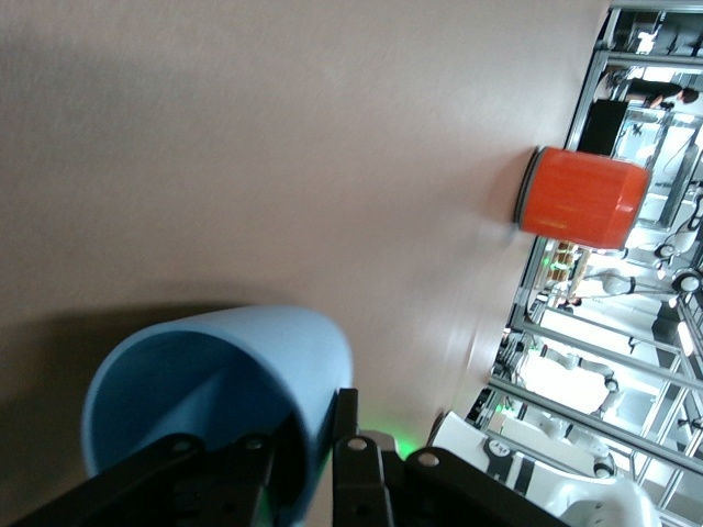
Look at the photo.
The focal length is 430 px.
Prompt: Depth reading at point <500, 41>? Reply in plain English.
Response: Measured from the camera, point <500, 41> is 43.5 centimetres away.

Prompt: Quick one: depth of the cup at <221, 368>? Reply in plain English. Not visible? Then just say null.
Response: From the lens, the cup at <221, 368> is about 19.4 centimetres away.

